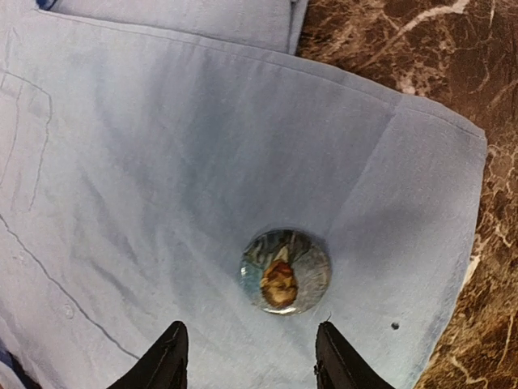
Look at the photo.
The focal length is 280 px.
Would you mind estimating how wide the brooch is?
=> Width-wise, the brooch comes in at 1.7 in.
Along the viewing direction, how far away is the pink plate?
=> I don't see a pink plate.
